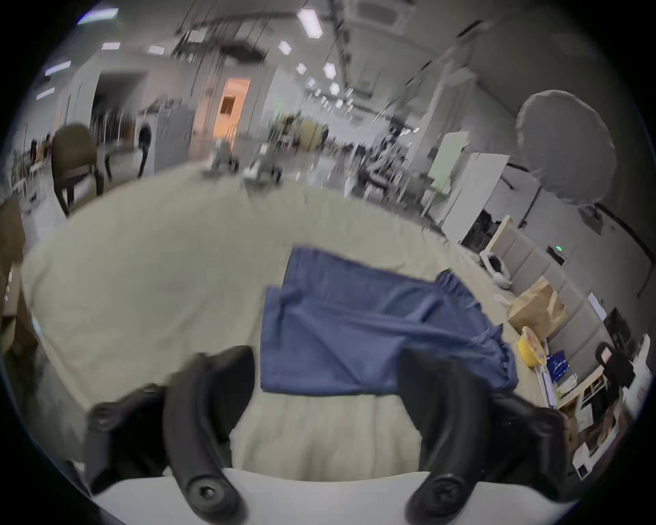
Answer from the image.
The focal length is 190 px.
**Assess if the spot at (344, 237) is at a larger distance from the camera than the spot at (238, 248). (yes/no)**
yes

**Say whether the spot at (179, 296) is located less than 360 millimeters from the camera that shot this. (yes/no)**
yes

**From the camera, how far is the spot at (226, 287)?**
282 millimeters

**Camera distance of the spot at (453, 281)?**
529 millimeters

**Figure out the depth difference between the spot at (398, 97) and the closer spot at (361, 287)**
4567 millimeters

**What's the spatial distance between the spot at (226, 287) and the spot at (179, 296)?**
79 millimeters

